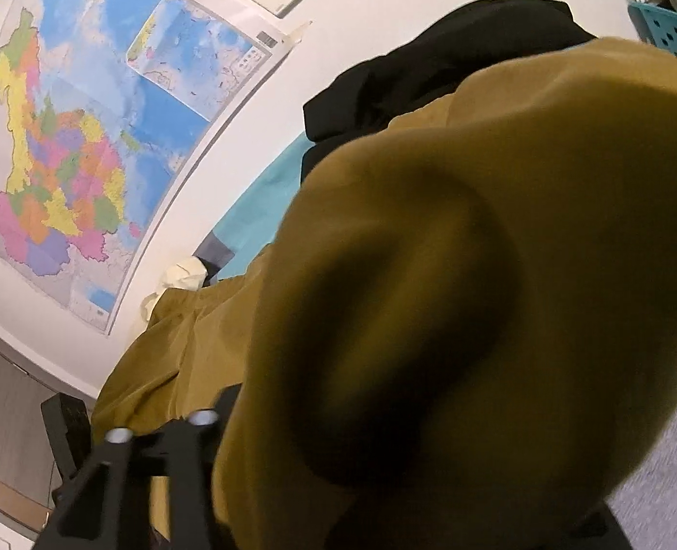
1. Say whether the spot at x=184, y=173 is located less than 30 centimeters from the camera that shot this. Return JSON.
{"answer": false}
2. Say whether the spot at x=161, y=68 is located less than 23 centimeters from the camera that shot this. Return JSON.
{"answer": false}
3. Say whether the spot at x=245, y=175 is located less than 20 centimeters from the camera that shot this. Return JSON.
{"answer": false}
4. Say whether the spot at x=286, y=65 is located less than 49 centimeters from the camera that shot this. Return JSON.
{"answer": true}
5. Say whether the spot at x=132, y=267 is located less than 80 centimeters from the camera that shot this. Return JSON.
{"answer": true}
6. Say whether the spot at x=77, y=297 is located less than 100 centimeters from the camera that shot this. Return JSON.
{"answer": true}
